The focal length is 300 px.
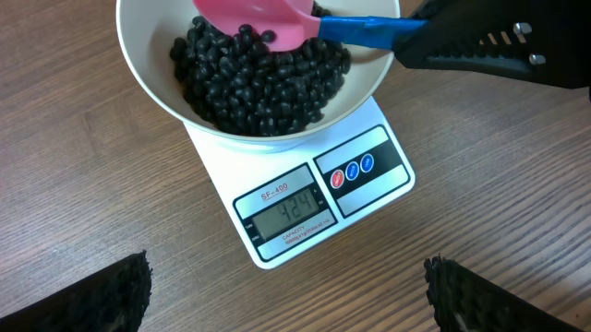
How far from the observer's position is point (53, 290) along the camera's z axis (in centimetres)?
23.5

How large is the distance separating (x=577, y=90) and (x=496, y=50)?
25.2 cm

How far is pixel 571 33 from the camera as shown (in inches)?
4.12

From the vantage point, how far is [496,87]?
296 millimetres

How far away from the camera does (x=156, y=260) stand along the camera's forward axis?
0.802 feet

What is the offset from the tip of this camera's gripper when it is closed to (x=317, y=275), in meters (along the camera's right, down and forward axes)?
(0.018, 0.058, 0.156)

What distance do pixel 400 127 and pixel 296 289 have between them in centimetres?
17.2

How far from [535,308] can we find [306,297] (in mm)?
203

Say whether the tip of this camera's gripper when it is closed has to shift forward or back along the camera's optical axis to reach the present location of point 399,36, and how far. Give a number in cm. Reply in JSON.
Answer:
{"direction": "forward", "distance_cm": 6.1}

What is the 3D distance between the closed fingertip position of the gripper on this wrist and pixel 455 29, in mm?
121

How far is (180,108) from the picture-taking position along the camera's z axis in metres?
0.20

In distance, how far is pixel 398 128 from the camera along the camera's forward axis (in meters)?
0.28

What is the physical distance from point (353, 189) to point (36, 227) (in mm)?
262

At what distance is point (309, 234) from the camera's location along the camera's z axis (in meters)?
0.24

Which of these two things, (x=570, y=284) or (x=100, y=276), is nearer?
(x=100, y=276)

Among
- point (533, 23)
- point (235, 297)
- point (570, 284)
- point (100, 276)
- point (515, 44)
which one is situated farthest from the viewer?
point (570, 284)

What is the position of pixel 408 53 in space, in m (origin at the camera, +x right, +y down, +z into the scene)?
(0.059, -0.060, 0.158)

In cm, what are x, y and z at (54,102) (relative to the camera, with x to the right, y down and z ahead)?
(-21.4, -5.7, 26.2)

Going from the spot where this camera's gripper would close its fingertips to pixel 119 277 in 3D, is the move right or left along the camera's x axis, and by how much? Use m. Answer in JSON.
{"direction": "left", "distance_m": 0.046}

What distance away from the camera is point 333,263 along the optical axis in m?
0.25

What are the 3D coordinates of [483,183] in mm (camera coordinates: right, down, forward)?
(173, 16, 276)

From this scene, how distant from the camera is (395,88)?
287mm

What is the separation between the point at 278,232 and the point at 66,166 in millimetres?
190

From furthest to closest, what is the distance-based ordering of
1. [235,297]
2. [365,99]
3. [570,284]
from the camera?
[570,284], [235,297], [365,99]

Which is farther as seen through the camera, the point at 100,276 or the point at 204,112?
the point at 204,112

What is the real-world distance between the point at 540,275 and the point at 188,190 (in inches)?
12.57

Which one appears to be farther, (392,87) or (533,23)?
(392,87)
